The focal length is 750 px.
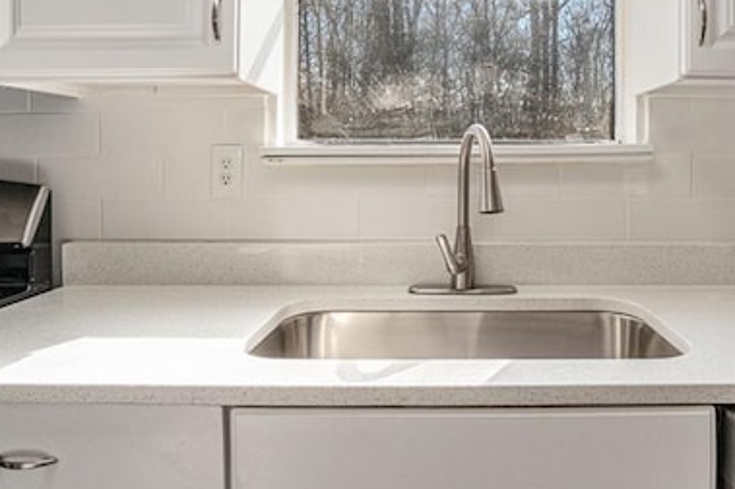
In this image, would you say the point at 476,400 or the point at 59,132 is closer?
the point at 476,400

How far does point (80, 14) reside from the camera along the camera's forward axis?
139 cm

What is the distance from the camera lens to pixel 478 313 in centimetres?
158

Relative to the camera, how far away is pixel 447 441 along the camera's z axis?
103cm

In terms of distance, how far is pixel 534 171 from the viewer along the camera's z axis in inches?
66.1

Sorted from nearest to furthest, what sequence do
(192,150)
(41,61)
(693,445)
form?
(693,445) → (41,61) → (192,150)

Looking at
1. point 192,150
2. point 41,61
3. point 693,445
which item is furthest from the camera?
point 192,150

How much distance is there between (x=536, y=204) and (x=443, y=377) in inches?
29.8

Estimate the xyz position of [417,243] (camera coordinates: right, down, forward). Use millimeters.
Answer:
(117, -3, 1705)

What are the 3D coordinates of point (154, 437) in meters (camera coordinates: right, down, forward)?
(-0.28, 0.26, 1.07)

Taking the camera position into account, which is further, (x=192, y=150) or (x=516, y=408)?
(x=192, y=150)

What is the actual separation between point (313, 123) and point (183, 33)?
503mm

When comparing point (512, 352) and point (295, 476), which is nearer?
point (295, 476)

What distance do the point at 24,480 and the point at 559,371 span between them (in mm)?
743

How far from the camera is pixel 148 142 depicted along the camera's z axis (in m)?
1.76

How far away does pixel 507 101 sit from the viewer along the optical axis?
1.76 m

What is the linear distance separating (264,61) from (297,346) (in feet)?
1.97

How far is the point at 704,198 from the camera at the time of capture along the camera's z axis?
1637 millimetres

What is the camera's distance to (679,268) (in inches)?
64.4

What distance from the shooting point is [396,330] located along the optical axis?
5.28 feet

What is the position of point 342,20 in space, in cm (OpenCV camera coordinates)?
(-6, -54, 179)

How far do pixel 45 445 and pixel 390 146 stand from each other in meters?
0.92

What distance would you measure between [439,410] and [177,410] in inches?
13.9
